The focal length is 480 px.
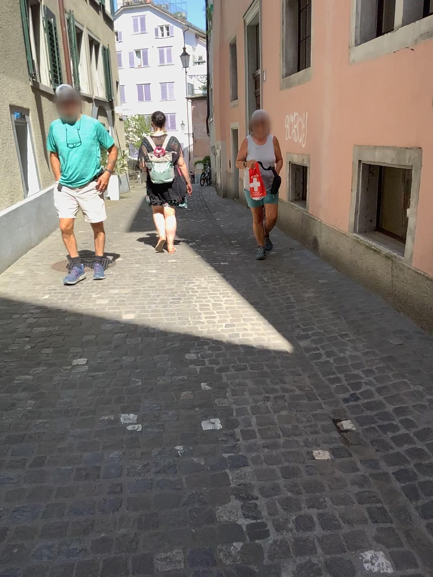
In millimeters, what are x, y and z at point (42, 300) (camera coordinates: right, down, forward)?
(-1511, 112, 4176)

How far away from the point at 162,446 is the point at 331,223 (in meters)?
3.14

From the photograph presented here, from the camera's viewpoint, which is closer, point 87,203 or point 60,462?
point 60,462

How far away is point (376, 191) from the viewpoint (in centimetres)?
450

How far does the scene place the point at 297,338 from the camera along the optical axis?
340 centimetres

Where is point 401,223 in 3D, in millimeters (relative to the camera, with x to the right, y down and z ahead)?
(1711, -592, 4484)

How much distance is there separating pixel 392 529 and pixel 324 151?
3.79m

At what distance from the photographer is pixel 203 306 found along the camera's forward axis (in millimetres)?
4047

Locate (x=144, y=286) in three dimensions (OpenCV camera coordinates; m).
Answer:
(-0.69, -0.01, 4.57)

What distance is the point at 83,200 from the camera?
15.7ft

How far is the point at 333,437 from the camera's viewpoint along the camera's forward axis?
2.28 m

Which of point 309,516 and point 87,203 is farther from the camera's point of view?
point 87,203

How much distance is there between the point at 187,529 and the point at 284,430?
76 cm

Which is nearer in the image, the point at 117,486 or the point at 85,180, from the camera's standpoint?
the point at 117,486

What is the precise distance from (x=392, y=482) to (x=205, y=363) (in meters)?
1.36

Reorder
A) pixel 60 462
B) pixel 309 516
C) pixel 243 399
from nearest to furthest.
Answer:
1. pixel 309 516
2. pixel 60 462
3. pixel 243 399

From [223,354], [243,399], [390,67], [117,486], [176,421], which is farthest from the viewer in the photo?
[390,67]

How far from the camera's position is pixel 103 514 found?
181cm

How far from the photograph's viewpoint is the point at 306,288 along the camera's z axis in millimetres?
4352

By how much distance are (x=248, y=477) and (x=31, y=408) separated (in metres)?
1.21

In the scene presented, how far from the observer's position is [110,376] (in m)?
2.85

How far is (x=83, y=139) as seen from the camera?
4484mm

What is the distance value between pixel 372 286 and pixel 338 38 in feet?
7.70
